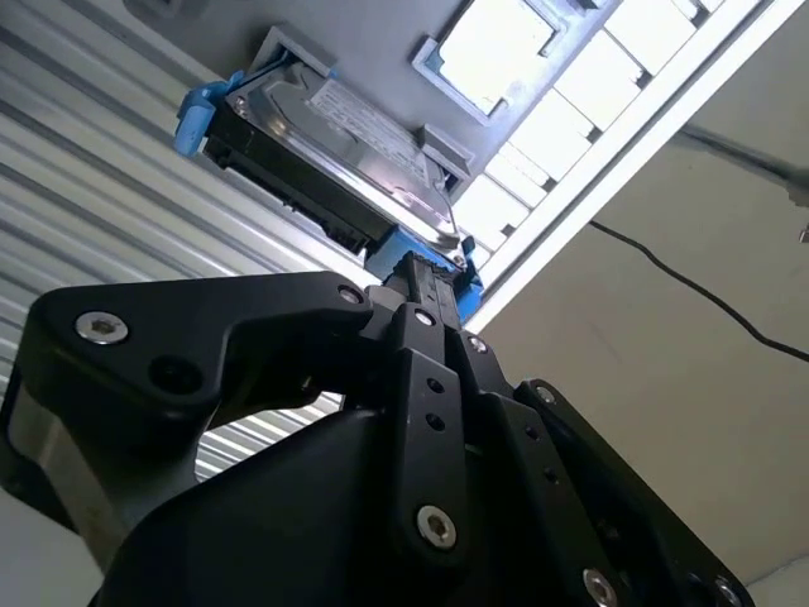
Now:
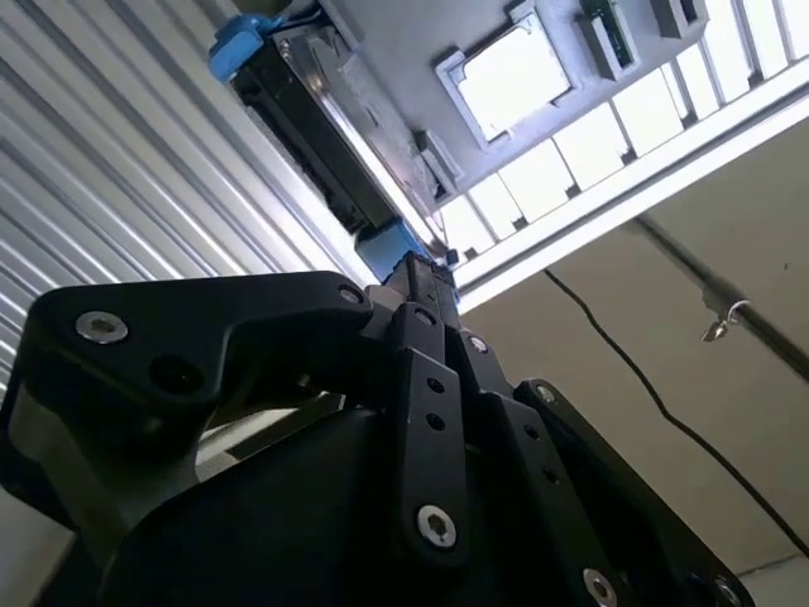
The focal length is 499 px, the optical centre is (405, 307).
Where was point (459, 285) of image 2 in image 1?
[507, 265]
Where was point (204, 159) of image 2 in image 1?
[232, 220]
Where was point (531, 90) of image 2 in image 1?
[515, 47]
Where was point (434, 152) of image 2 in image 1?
[434, 144]
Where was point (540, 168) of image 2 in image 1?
[552, 122]
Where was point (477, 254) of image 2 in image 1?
[514, 229]
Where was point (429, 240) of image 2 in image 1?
[434, 238]
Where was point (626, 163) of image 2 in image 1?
[642, 87]
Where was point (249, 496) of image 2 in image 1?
on the gripper
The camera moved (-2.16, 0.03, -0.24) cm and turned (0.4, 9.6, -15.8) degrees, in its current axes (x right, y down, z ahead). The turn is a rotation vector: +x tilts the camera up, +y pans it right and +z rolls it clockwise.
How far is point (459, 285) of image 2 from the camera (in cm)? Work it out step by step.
In image 1: (507, 265)
Lens distortion: small
Corrected for the turn = (507, 265) rotated by (-0.4, -9.6, 15.8) degrees = (430, 287)
Disparity in x = 430 − 459 = -29 px
Pixels from centre = 430 − 405 = 25 px
Depth = (focal length × move right − pixels from centre × move ahead) ÷ disparity = (499 × (-2.16) − 25 × (-0.24)) ÷ (-29) = (-1077.84 − (-6)) ÷ (-29) = -1071.84 ÷ (-29) = 37.0 cm
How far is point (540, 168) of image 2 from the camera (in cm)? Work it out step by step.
In image 1: (552, 122)
Lens distortion: small
Corrected for the turn = (552, 122) rotated by (-0.4, -9.6, 15.8) degrees = (507, 167)
Disparity in x = 507 − 540 = -33 px
Pixels from centre = 507 − 405 = 102 px
Depth = (focal length × move right − pixels from centre × move ahead) ÷ disparity = (499 × (-2.16) − 102 × (-0.24)) ÷ (-33) = (-1077.84 − (-24.48)) ÷ (-33) = -1053.36 ÷ (-33) = 31.9 cm
